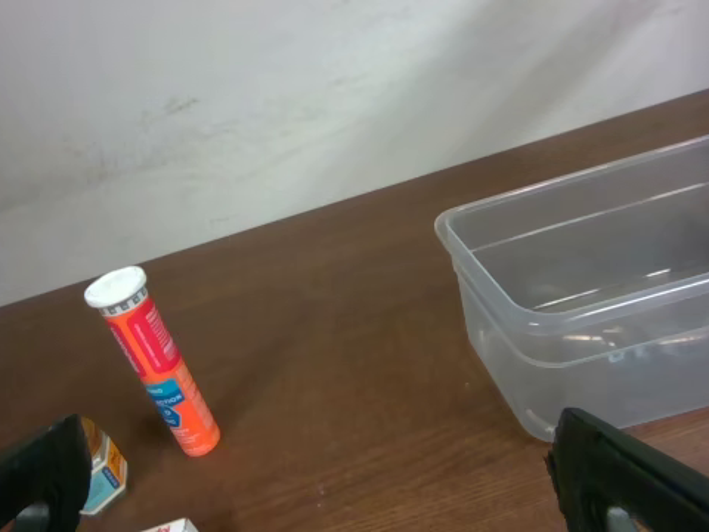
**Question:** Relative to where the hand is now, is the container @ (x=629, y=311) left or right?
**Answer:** right

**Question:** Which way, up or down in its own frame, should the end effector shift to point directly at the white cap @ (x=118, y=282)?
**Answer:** down

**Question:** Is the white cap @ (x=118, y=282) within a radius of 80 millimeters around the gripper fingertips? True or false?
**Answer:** false

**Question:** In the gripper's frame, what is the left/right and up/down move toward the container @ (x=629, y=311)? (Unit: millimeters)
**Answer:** 134 millimeters right and 36 millimeters down

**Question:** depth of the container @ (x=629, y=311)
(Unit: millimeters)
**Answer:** 208 millimeters

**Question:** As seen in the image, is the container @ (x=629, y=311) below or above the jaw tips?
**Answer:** above

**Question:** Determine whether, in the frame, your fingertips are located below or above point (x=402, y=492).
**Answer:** above

